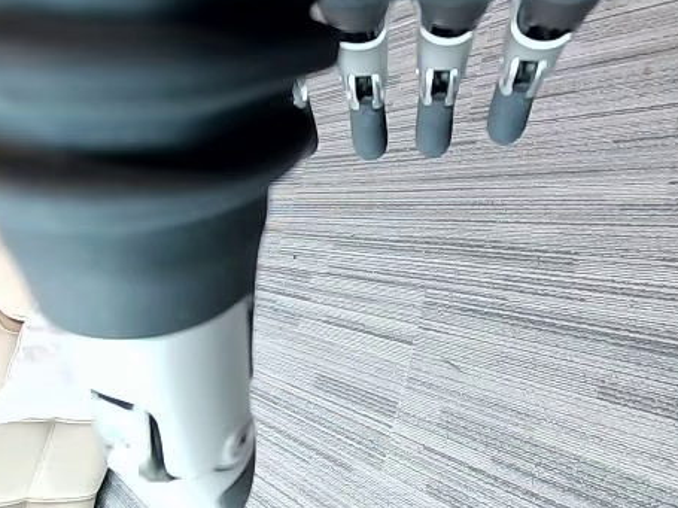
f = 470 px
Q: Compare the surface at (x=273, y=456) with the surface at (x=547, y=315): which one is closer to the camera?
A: Out of the surface at (x=273, y=456) and the surface at (x=547, y=315), closest to the camera is the surface at (x=547, y=315).
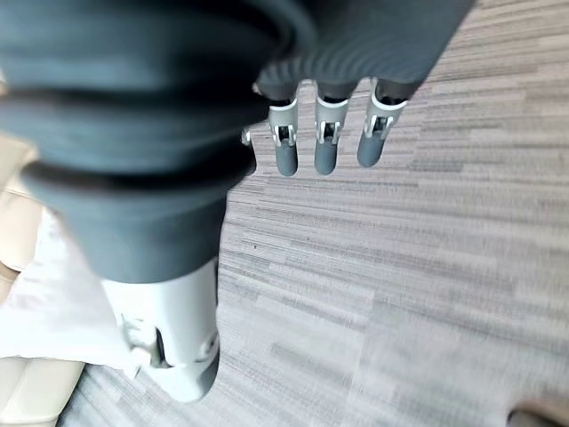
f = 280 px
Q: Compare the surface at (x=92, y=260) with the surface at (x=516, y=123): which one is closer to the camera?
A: Out of the surface at (x=92, y=260) and the surface at (x=516, y=123), closest to the camera is the surface at (x=92, y=260).
